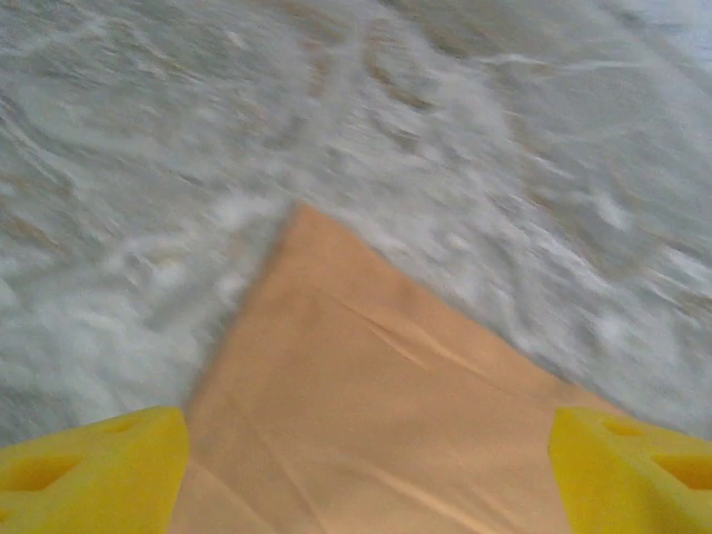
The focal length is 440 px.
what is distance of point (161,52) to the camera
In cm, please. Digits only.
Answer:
19.0
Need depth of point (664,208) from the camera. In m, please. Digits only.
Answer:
0.256
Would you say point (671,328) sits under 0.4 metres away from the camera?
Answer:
Yes.
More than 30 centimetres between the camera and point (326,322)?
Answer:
No.
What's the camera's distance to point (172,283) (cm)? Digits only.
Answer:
18.2
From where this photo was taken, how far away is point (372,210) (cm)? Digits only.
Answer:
20.8
